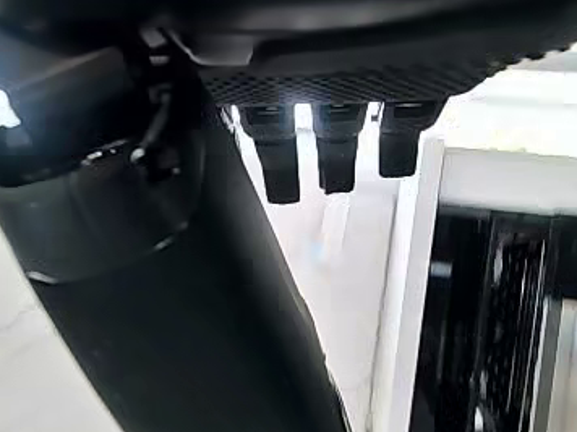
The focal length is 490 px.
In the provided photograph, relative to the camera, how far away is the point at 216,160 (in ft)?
0.204

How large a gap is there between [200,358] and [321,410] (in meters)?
0.026

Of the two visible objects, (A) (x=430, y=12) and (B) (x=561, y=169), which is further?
(B) (x=561, y=169)

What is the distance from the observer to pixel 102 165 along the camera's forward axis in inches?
2.17

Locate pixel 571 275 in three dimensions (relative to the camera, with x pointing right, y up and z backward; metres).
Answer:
(0.354, -0.075, -0.621)

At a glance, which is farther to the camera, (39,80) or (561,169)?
(561,169)

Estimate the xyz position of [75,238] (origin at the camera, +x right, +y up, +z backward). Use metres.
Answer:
(-0.025, -0.003, -0.057)

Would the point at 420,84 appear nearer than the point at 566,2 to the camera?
No

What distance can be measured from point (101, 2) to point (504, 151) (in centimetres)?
93.5

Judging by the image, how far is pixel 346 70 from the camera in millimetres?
63

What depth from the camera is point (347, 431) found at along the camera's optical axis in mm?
98

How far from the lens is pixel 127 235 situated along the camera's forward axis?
2.27 inches

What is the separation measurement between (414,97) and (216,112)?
0.041 metres

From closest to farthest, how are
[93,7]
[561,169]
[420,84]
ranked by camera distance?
1. [93,7]
2. [420,84]
3. [561,169]

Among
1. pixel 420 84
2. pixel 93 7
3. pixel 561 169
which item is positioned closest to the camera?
pixel 93 7

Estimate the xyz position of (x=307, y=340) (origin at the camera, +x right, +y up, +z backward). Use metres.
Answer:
(0.003, -0.020, -0.077)

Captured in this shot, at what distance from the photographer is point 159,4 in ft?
0.174

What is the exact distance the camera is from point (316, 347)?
0.268 ft

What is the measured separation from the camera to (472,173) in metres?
0.897

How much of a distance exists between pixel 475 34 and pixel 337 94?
0.106 feet

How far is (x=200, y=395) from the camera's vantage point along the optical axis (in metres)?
0.069
